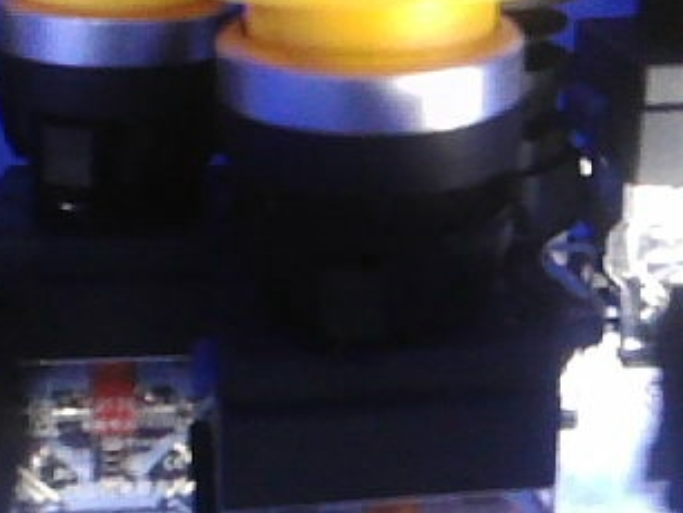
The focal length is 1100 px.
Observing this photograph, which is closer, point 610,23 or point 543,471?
point 543,471

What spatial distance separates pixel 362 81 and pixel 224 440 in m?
0.03

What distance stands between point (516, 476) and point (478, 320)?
1.4cm

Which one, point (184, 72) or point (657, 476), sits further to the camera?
point (184, 72)

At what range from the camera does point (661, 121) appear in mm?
127

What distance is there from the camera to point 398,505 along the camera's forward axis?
102 millimetres

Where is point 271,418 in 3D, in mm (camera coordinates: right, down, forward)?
(-6, 13, 94)

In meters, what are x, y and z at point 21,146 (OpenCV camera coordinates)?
(-0.031, -0.011, 0.106)

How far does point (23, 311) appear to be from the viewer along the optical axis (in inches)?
3.96

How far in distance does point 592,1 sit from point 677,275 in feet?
0.18

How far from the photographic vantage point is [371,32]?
84 mm

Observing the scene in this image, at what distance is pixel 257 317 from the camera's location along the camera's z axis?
0.313 feet

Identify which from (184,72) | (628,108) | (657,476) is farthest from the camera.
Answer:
(628,108)

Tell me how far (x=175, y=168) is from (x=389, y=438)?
0.03 meters

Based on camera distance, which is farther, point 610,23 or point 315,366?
point 610,23

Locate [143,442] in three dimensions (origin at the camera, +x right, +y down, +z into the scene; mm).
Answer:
(-19, 17, 107)

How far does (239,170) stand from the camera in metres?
0.09

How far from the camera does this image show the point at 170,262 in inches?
3.99

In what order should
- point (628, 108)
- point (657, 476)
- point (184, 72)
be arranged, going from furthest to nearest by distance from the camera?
1. point (628, 108)
2. point (184, 72)
3. point (657, 476)

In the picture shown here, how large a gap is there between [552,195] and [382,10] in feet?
0.14

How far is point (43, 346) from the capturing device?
99mm

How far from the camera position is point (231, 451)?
0.310 feet

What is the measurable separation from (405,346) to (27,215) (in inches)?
1.56
